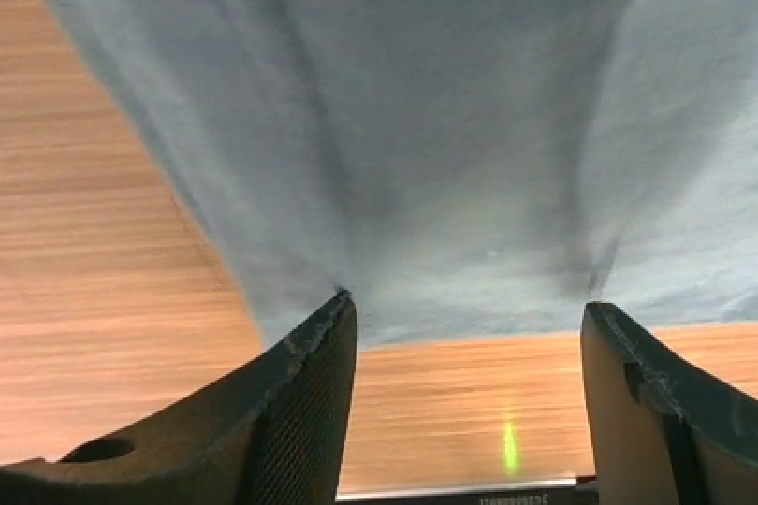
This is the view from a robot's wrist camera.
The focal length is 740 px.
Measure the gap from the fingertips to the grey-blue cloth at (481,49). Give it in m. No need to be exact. 0.07 m, roughly.
